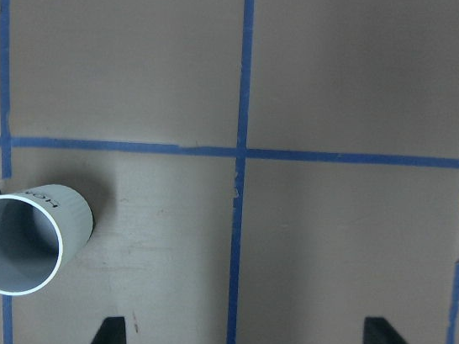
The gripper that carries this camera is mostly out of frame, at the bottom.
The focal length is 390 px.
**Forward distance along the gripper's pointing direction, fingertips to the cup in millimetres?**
The fingertips would draw level with the cup after a forward move of 233mm.

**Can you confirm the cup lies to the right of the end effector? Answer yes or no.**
no

